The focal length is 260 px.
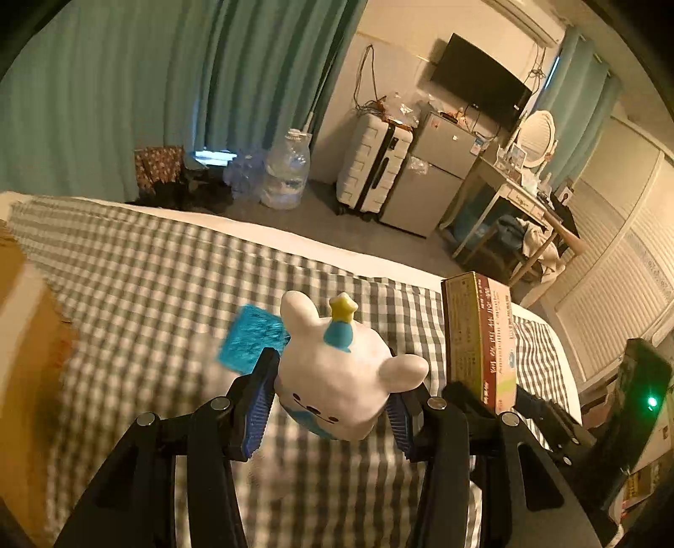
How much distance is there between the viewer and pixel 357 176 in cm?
137.8

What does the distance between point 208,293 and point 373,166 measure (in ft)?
4.43

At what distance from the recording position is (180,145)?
1285mm

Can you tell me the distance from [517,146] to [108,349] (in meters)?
2.23

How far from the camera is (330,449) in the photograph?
182mm

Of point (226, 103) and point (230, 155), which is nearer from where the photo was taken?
point (226, 103)

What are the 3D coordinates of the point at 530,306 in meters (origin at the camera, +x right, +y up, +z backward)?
(1.439, -0.129, -1.428)

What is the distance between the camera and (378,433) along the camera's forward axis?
202 mm

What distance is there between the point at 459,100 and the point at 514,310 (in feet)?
5.47

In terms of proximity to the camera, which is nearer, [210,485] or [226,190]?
[210,485]

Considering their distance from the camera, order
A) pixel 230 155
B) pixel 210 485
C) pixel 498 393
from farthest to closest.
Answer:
pixel 230 155 > pixel 498 393 > pixel 210 485

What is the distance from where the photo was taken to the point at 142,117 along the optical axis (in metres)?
0.88

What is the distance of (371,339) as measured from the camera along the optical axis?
3.78 inches

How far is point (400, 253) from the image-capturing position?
1511 millimetres

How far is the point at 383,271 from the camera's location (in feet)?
1.02

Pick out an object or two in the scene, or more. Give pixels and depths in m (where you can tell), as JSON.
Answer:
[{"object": "checked bedcover", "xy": [160, 303], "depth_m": 0.211}, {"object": "blue blister pack", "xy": [252, 341], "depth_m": 0.223}, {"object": "cardboard box", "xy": [25, 337]}, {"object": "white bunny toy", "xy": [343, 375], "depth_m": 0.087}]

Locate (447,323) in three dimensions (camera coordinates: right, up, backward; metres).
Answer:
(0.084, -0.025, -0.166)

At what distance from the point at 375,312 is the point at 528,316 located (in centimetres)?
33.5
